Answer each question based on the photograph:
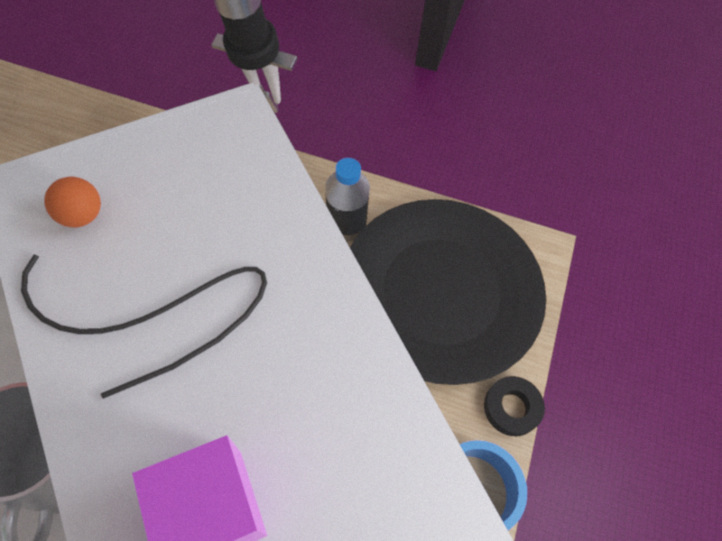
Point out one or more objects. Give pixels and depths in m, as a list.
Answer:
- bottle (347, 197): 0.697 m
- plate (454, 288): 0.748 m

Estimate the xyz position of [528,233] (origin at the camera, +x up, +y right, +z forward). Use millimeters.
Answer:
(50, 229, 795)

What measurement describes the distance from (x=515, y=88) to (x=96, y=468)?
1.696 m

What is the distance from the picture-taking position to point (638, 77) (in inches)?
72.11

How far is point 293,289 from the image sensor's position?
0.449m

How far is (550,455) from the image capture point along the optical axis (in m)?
1.284

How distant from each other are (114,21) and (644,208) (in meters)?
1.710

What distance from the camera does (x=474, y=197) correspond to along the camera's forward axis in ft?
5.237

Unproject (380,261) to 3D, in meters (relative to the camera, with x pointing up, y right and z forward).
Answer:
(0.012, 0.025, 0.757)

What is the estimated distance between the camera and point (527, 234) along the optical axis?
794 mm

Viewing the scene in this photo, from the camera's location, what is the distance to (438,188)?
1.604 meters

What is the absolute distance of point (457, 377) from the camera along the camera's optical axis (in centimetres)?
67.9

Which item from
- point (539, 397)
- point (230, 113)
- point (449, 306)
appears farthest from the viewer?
point (449, 306)

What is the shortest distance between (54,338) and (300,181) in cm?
22.5

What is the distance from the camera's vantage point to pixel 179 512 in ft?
1.057

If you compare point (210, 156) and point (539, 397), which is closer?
point (210, 156)

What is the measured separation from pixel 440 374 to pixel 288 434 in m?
0.317

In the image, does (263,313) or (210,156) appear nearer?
(263,313)
